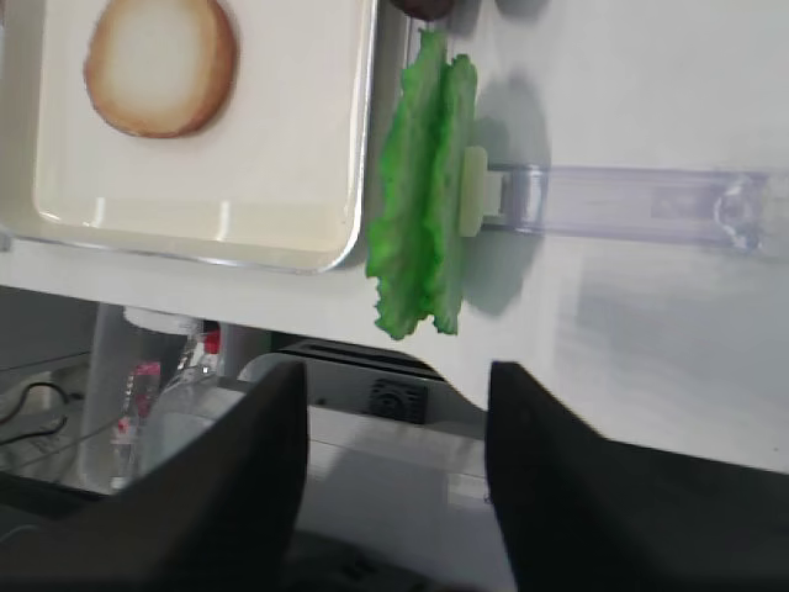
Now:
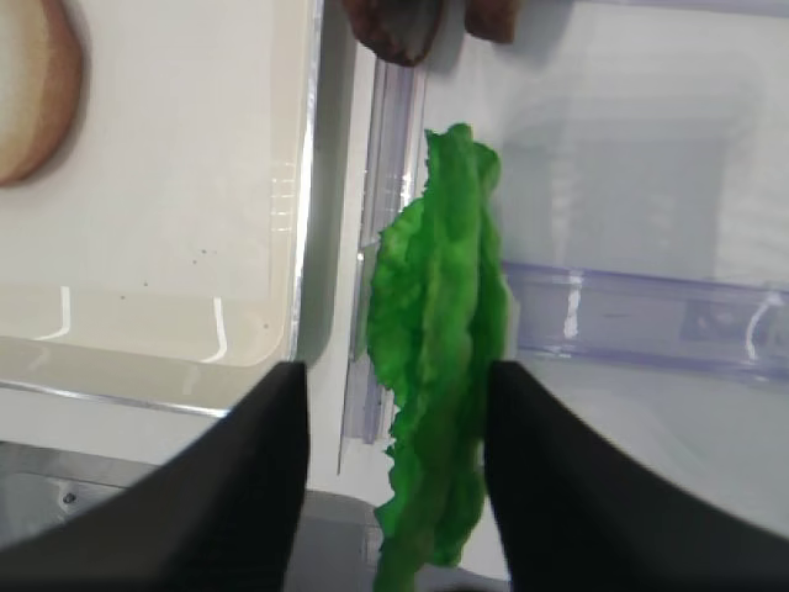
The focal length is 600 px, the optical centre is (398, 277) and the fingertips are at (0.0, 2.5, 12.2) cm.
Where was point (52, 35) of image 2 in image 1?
[218, 30]
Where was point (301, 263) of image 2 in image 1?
[362, 175]
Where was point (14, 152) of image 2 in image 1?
[192, 107]
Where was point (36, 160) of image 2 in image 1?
[205, 113]
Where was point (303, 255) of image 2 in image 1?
[363, 169]
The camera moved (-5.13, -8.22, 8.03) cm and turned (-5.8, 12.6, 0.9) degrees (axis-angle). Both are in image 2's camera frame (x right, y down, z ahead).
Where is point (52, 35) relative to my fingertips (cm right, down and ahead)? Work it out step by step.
In image 1: (218, 30)
Lens distortion: small
Corrected for the turn = (218, 30) rotated by (5.8, -12.6, -0.9) degrees = (42, -70)
Parallax in y = -70 − 35 = -105 px
Pixels from centre = -70 − 277 = -347 px
Depth = (focal length × move down − pixels from centre × move ahead) ÷ parallax = (600 × (-8.22) − (-347) × 8.03) ÷ (-105) = (-4932 − (-2786.41)) ÷ (-105) = -2145.59 ÷ (-105) = 20.4 cm
Right of the camera ≈ -11.6 cm
Down from the camera ≈ -8.1 cm
From the fingertips = (right, down, depth) − fingertips = (-11.6, -8.1, 20.4) − (0.0, 2.5, 12.2) = (-11.6, -10.6, 8.2) cm
Is that point where the fingertips would close? no
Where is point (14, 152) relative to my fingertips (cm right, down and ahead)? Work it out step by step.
In image 1: (192, 107)
Lens distortion: small
Corrected for the turn = (192, 107) rotated by (5.8, -12.6, -0.9) degrees = (14, 20)
Parallax in y = 20 − 152 = -132 px
Pixels from centre = 20 − 277 = -257 px
Depth = (focal length × move down − pixels from centre × move ahead) ÷ parallax = (600 × (-8.22) − (-257) × 8.03) ÷ (-132) = (-4932 − (-2063.71)) ÷ (-132) = -2868.29 ÷ (-132) = 21.7 cm
Right of the camera ≈ -13.7 cm
Down from the camera ≈ -4.5 cm
From the fingertips = (right, down, depth) − fingertips = (-13.7, -4.5, 21.7) − (0.0, 2.5, 12.2) = (-13.7, -7.0, 9.5) cm
Is that point where the fingertips would close? no
